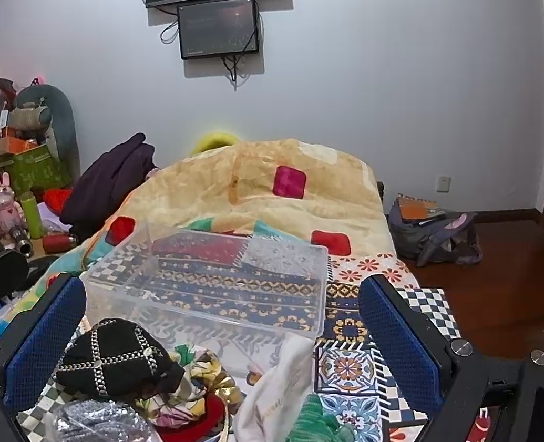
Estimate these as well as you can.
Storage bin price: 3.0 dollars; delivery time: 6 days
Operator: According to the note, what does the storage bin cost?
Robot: The storage bin costs 3.0 dollars.
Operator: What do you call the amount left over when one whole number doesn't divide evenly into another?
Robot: The remainder
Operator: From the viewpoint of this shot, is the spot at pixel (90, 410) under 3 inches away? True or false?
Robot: false
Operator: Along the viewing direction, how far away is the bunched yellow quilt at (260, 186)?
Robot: 34.0 inches
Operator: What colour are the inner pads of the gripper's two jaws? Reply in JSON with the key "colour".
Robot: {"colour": "blue"}
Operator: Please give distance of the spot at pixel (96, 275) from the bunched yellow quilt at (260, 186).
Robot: 22.9 inches
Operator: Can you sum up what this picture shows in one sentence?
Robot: A gripper reaches towards a clear plastic box and a pile of assorted cloth items on a patterned cover, with a rumpled quilt behind them and a screen mounted on the wall.
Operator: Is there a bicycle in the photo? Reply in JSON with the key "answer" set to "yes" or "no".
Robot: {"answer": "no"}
